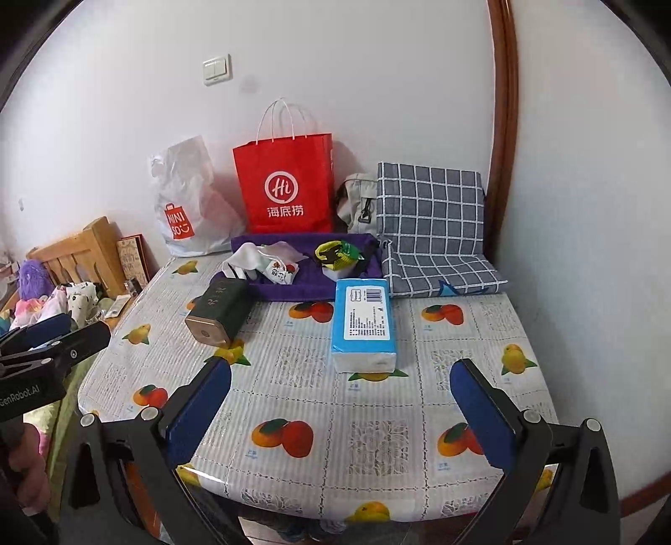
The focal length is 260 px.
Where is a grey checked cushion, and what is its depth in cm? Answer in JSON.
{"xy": [430, 211], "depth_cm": 54.8}
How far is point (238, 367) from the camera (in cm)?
37.7
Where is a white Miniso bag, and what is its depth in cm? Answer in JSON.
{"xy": [196, 220], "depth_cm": 55.2}
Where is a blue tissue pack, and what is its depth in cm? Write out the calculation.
Position in the image: (362, 333)
Opposite edges: (332, 325), (393, 325)
Size in the image = 393 − 332 = 61 px
Actual size ≈ 8.8 cm
Depth = focal length × actual size / size in the image = 260 × 8.8 / 61 = 37.5 cm
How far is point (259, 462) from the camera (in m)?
0.26
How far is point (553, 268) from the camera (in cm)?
44.6
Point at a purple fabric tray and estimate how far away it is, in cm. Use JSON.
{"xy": [306, 290], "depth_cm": 47.8}
